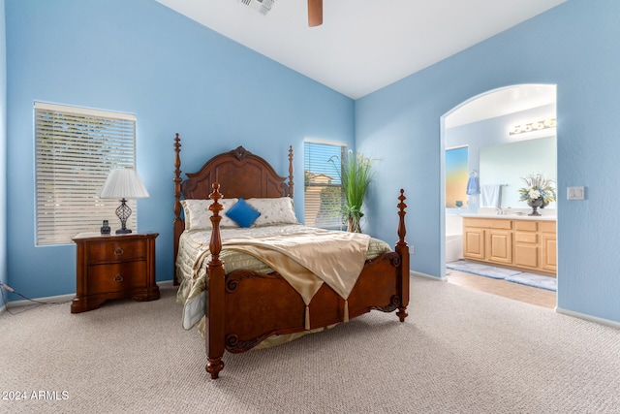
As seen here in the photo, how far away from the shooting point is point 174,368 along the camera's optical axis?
1.93 m

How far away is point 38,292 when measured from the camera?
3186 millimetres

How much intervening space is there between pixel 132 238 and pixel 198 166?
1.32 meters

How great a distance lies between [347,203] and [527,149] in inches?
123

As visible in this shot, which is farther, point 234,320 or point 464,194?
point 464,194

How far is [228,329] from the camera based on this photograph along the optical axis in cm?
187

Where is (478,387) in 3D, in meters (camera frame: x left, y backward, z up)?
(-0.98, -1.72, -1.05)

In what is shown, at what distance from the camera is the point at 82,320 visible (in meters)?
2.72

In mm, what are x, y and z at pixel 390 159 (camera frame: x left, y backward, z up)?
(-1291, -4730, 757)

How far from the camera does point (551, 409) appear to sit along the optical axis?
154 centimetres

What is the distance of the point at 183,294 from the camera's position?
2840 mm

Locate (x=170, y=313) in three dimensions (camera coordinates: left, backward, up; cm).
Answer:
(136, -288, -104)

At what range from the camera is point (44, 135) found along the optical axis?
323cm

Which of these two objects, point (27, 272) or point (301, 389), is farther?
point (27, 272)

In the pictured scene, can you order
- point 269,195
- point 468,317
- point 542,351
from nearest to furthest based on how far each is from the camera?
point 542,351, point 468,317, point 269,195

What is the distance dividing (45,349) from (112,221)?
1.72m

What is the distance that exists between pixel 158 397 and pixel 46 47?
3.72 m

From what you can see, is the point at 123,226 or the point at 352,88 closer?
the point at 123,226

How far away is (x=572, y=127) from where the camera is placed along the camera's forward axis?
9.23ft

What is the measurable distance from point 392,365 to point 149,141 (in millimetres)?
3619

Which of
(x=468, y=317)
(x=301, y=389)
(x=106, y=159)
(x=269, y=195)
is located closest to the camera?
(x=301, y=389)

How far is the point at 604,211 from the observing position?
263 centimetres

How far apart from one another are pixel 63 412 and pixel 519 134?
6416 millimetres
